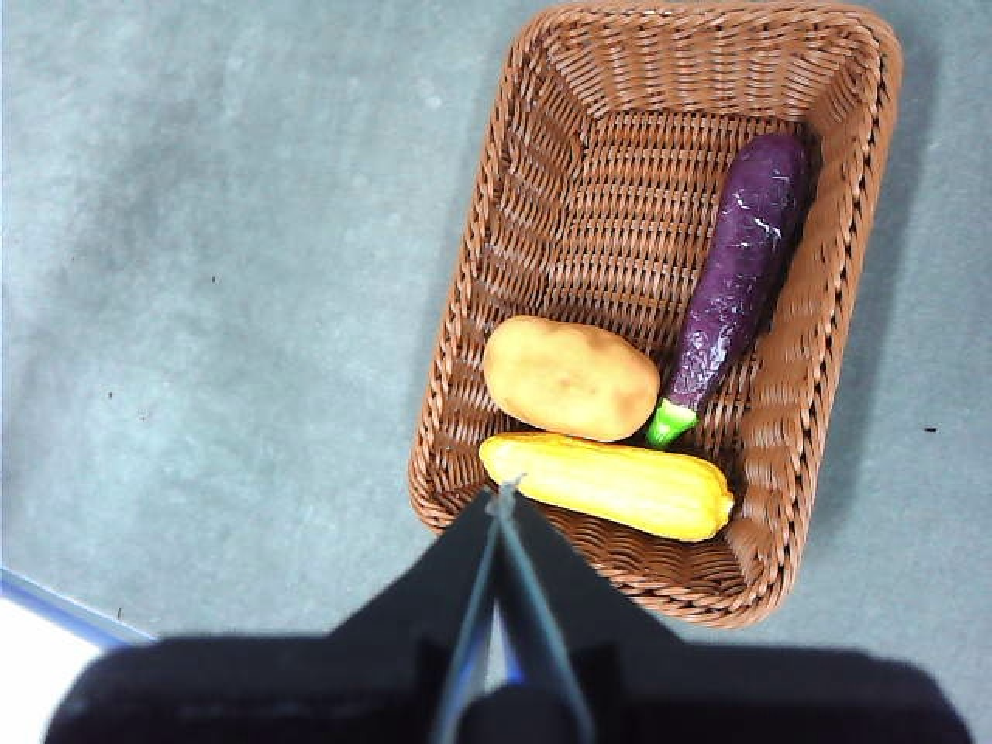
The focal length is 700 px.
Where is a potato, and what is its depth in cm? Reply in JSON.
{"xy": [569, 380], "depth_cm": 33.8}
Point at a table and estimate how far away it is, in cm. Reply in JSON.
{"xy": [219, 279], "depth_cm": 50.3}
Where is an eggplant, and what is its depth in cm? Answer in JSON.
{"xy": [737, 282], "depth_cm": 34.0}
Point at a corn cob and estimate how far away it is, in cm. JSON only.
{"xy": [608, 485], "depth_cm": 34.5}
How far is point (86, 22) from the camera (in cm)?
58.4
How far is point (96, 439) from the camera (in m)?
0.522
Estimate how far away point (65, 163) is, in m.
0.570
